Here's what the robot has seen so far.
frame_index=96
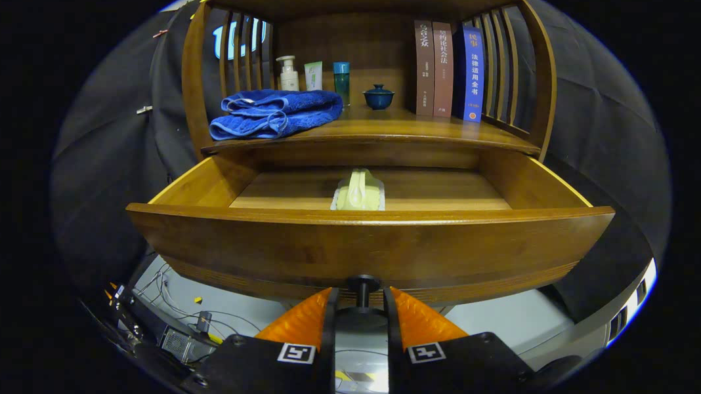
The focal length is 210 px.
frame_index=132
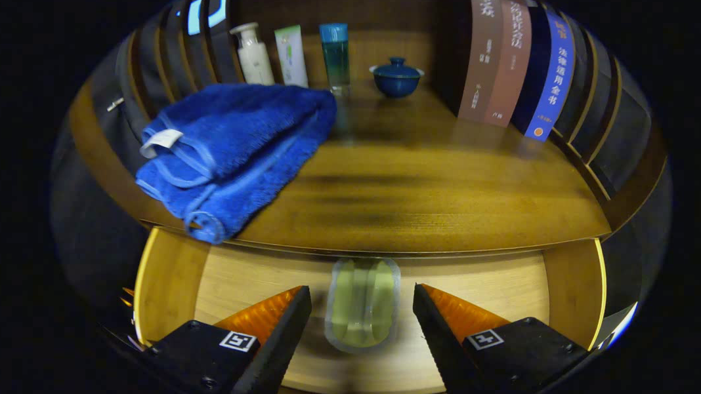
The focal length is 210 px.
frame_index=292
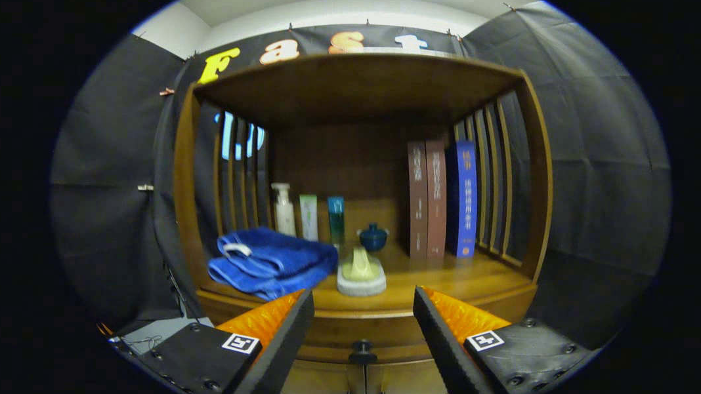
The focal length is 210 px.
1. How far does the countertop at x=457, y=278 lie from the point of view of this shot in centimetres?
29.1
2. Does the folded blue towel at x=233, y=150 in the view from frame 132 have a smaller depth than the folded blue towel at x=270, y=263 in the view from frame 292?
yes
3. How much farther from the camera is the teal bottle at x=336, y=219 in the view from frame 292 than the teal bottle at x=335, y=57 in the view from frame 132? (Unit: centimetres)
26.2
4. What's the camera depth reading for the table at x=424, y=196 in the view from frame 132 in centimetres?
15.0
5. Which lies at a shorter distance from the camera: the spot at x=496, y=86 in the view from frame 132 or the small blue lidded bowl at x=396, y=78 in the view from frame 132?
spot at x=496, y=86 in the view from frame 132
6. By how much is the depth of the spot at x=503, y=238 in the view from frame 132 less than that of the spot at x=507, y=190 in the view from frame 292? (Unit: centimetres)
19.1
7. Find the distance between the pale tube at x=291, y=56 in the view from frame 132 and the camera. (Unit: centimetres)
23.7
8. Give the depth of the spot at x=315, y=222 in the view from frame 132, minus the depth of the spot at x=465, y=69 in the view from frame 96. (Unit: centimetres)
-15.5
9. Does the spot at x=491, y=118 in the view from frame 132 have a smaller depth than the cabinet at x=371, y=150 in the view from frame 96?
yes
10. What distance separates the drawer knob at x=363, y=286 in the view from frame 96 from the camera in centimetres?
13.3
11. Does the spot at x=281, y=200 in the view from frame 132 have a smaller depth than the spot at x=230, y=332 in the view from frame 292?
no
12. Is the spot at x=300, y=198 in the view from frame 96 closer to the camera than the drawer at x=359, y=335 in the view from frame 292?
no
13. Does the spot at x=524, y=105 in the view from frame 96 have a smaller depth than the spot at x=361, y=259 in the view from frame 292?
no
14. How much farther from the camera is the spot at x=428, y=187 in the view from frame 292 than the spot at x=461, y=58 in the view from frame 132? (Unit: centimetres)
22.1
